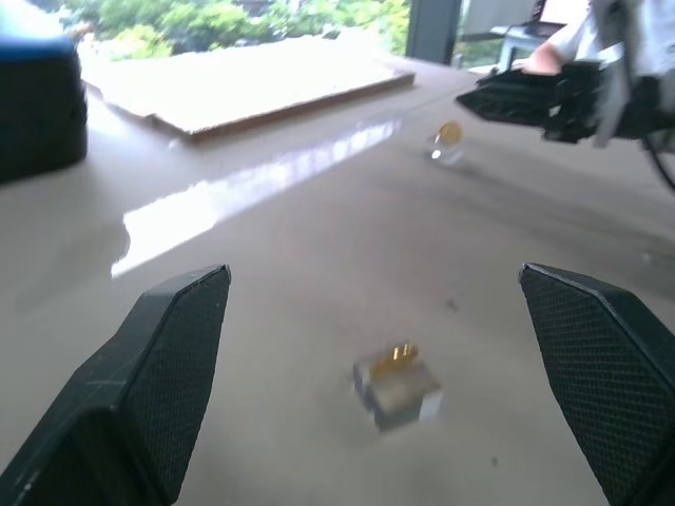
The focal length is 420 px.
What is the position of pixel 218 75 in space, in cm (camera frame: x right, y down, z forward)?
(-16.1, -24.3, 55.5)

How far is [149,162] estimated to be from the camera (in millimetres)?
374

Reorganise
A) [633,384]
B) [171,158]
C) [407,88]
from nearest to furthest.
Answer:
[633,384]
[171,158]
[407,88]

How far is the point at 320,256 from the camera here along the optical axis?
263 mm

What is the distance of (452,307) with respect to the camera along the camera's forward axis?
0.23m

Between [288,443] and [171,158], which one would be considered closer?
[288,443]

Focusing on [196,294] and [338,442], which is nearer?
[196,294]

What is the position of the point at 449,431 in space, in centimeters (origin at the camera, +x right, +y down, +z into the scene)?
(4.5, 7.1, 16.8)

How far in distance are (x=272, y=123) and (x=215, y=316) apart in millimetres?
400

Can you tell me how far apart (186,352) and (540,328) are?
0.245 ft

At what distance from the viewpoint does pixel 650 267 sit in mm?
275

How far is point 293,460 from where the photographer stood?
0.15 meters

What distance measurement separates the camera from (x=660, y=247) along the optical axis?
296 mm

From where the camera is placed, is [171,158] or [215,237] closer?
[215,237]

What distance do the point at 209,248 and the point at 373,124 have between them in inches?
11.33

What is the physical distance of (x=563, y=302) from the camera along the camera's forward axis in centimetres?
8.3

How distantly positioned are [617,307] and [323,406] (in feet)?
0.43

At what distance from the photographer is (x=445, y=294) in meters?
0.24

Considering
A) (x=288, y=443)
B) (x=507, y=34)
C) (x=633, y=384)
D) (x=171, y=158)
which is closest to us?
(x=633, y=384)

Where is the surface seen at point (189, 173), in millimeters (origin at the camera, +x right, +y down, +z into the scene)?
(-129, -71, 357)

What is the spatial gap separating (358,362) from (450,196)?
0.20m

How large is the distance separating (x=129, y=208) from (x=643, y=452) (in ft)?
1.06

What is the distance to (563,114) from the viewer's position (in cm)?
29.4
